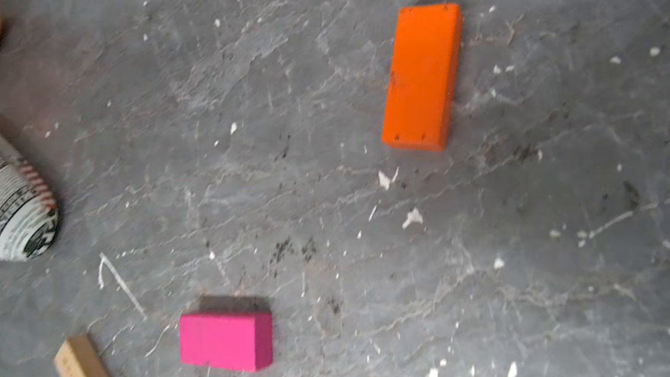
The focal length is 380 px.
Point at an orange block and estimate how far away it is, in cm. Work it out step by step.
Position in the image: (422, 79)
Edges: (391, 71), (455, 80)
Apparent size = sqrt((455 - 391)^2 + (80 - 71)^2) = 65 px
True size: about 3.1 cm
Distance = focal length * true size / apparent size = 380 * 3.1 / 65 = 18.1 cm
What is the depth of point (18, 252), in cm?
29.5
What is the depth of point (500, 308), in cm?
17.2
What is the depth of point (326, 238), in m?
0.21
